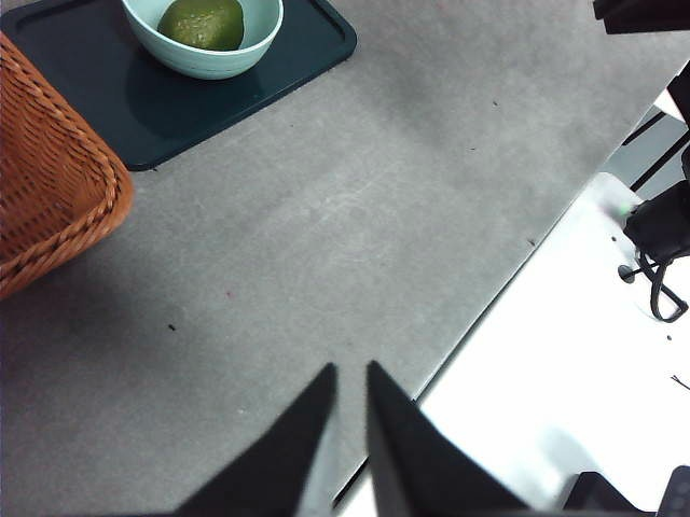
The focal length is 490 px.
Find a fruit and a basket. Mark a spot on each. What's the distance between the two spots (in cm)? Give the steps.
Fruit: at (202, 24), depth ≈ 37.8 cm
Basket: at (66, 185), depth ≈ 31.0 cm
Offset in the image plane ≈ 14.9 cm
Depth offset = 37.8 - 31.0 = 6.8 cm
Distance = √(offset in the image plane² + depth offset²) = √(14.9² + 6.8²) = 16.4 cm
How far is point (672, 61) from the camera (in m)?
0.669
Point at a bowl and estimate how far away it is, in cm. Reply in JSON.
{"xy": [199, 64], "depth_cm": 37.3}
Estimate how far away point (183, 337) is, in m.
0.323
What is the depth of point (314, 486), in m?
0.087
